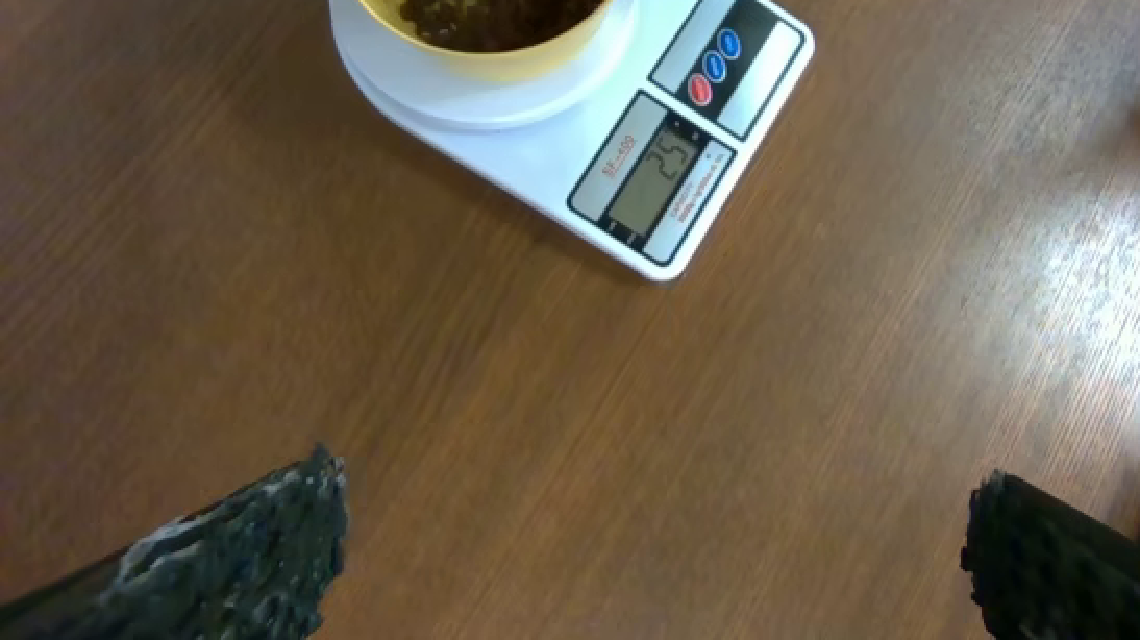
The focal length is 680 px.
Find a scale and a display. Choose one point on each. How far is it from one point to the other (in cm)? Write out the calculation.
Scale: at (617, 140), depth ≈ 31.8 cm
Display: at (670, 157), depth ≈ 32.2 cm
Offset in the image plane ≈ 2.6 cm
Depth offset = 32.2 − 31.8 = 0.4 cm
Total distance = √(offset in the image plane² + depth offset²) = √(2.6² + 0.4²) = 2.6 cm
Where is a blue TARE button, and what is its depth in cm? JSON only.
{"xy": [730, 42], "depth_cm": 33.5}
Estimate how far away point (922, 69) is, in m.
0.362
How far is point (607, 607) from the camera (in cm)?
29.7
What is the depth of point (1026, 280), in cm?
34.2
